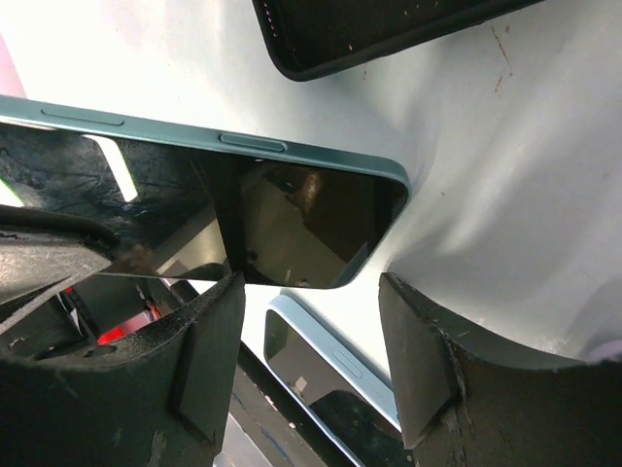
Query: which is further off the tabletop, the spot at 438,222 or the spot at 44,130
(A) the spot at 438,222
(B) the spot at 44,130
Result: B
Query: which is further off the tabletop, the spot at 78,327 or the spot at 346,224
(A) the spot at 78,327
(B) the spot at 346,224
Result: A
